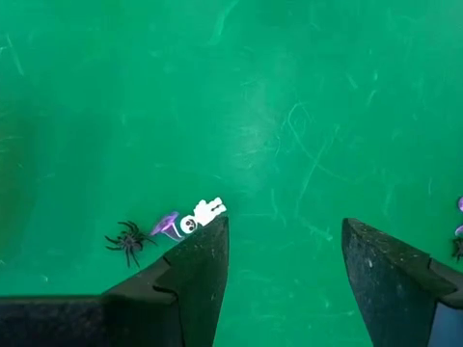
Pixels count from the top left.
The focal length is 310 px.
Input: Given that the small white skull at [200, 211] won't move, must the black spider at [127, 237] go left or right to reach it?
Output: right
Input: Will the fingertips go beyond the small white skull at [200, 211] if the gripper is pushed forward 6.8 centimeters?
Output: no
Input: If the camera-carrying gripper advances 20 centimeters, do the fingertips stop short of the point even with the black spider at [127, 237]?
Output: no
